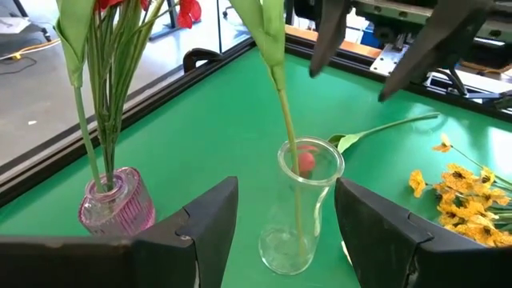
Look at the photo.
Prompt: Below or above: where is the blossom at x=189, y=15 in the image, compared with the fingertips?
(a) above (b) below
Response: (a)

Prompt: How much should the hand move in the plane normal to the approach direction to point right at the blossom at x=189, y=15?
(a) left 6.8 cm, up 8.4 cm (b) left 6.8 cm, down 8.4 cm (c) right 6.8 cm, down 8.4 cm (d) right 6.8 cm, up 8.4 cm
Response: (a)

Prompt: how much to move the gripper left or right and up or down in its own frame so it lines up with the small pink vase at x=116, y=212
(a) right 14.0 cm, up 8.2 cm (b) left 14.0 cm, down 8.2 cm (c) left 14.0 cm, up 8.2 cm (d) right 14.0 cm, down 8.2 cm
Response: (b)

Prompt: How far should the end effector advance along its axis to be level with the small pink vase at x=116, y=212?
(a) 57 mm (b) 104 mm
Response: (b)

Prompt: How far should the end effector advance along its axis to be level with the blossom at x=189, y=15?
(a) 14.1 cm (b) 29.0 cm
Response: (a)

